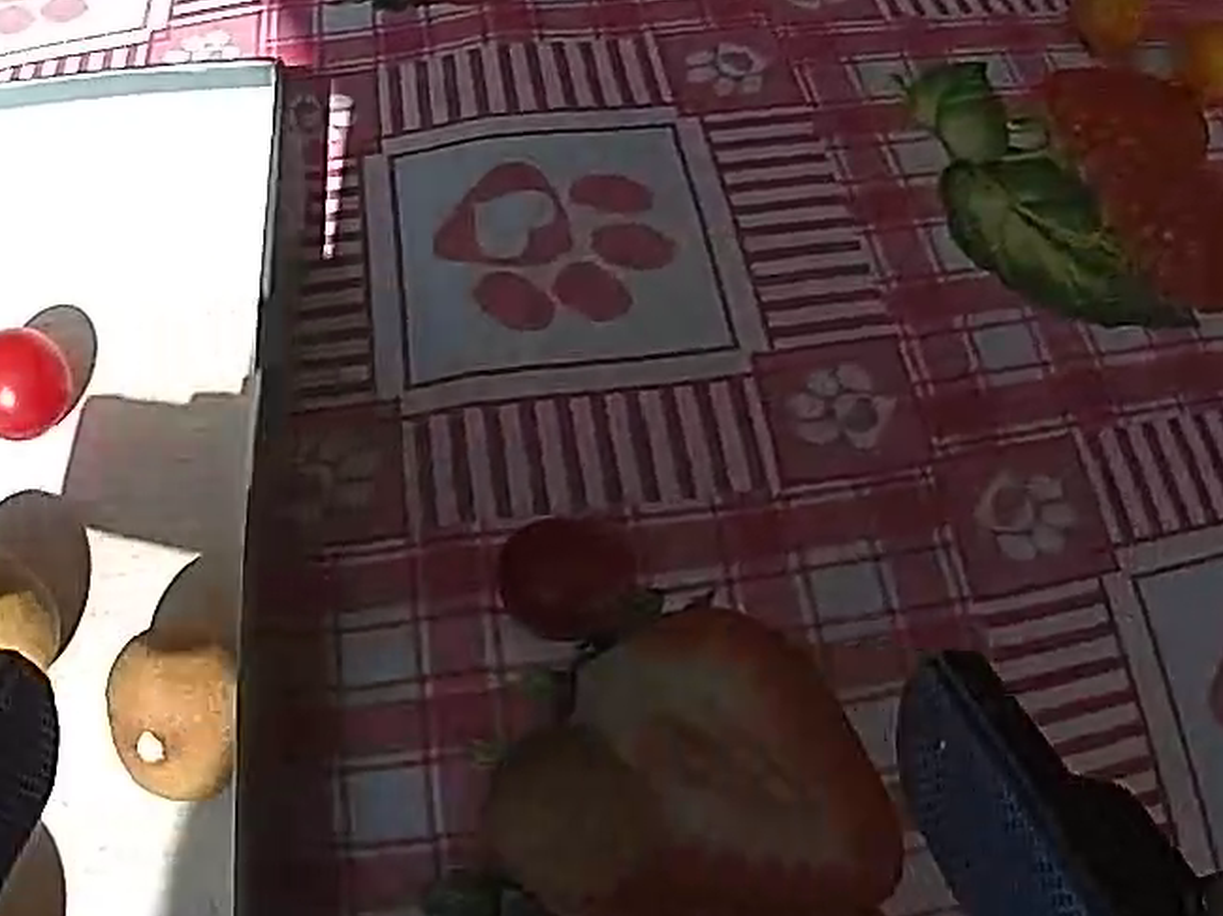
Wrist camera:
Not the length, the width: how wide is the red cherry tomato located at column 561, row 570 in millimetres? Leave out the unit. 23
